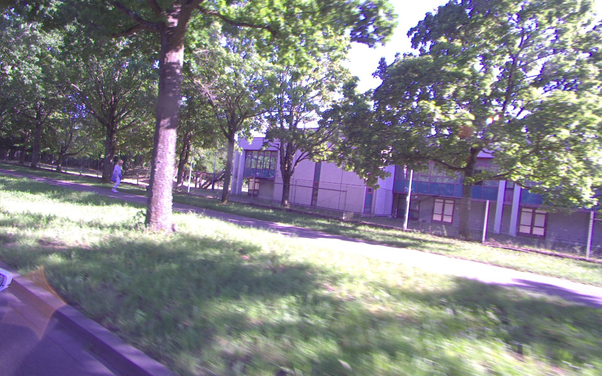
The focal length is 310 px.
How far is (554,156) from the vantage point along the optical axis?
1330 centimetres

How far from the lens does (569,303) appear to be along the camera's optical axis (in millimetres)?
4993

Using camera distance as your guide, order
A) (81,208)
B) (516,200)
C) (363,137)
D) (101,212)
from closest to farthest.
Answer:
(101,212), (81,208), (363,137), (516,200)

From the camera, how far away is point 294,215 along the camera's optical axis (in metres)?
15.3

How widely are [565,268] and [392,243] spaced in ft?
14.7

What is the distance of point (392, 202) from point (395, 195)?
2.01m

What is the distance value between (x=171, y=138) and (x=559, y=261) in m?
12.0

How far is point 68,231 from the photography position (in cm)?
591

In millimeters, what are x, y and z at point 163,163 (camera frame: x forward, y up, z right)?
(6361, 658, -2859)

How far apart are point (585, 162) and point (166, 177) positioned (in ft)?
35.6

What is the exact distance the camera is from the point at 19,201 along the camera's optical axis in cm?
991

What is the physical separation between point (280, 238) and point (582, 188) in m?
9.87

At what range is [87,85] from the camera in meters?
22.1

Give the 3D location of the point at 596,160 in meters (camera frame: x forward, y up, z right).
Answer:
(8.44, 0.93, 8.02)

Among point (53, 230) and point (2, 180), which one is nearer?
point (53, 230)

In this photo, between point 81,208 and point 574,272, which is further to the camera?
point 81,208

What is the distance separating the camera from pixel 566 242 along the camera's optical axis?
25.8 meters

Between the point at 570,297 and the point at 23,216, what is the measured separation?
36.3ft

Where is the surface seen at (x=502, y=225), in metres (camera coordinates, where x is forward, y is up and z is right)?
(28.41, -2.56, 18.38)

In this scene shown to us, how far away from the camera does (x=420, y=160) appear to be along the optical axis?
1553 centimetres

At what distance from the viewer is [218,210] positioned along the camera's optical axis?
13085mm

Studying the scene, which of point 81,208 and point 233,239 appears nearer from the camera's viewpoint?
point 233,239

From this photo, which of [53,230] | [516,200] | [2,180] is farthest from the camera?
[516,200]
